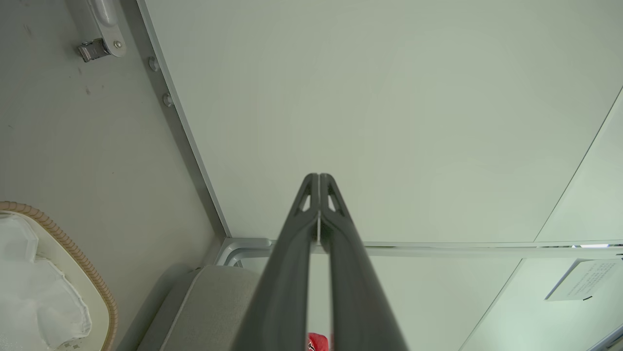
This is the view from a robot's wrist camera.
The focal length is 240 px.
- How much distance separates the camera from point [324, 29] (centimetres)?
- 52.0 centimeters
- Say which is nearer to the lens: point [108, 133] or point [372, 243].
- point [108, 133]
- does point [191, 141] sit closer to the lens than point [220, 332] does
Return a boolean.
- false
